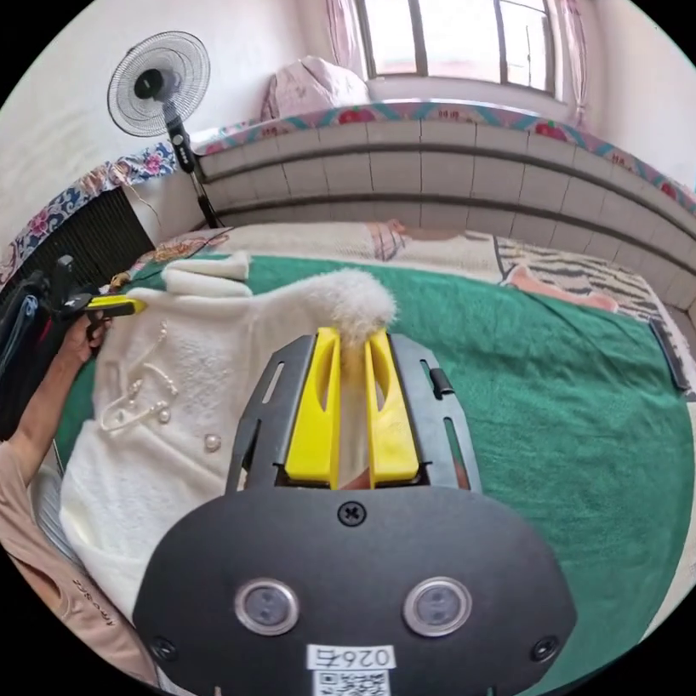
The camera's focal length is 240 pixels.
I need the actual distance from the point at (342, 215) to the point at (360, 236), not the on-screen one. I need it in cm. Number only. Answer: 78.8
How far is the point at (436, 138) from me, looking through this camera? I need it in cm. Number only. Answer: 85.6
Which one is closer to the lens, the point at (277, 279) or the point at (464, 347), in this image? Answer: point at (464, 347)
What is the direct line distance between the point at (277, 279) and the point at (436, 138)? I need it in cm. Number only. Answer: 110.4
